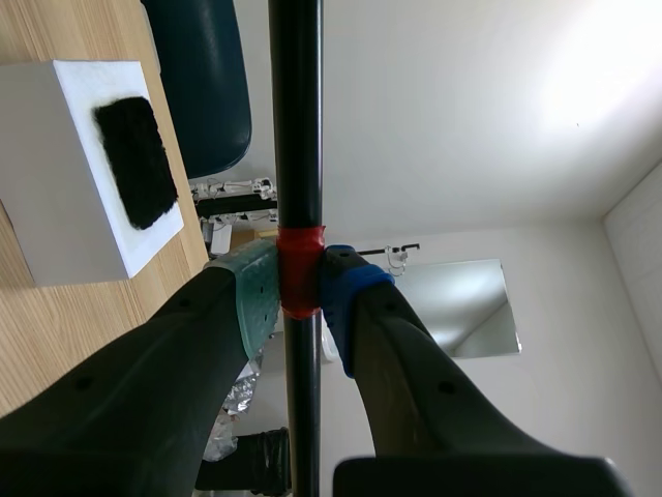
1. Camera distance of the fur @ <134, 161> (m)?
0.300m
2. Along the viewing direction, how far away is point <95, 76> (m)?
0.284m
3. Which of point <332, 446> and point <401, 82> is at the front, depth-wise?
point <401, 82>
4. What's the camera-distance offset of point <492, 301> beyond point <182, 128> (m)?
1.953m
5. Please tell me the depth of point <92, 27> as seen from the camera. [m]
0.409m
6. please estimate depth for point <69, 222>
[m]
0.290m
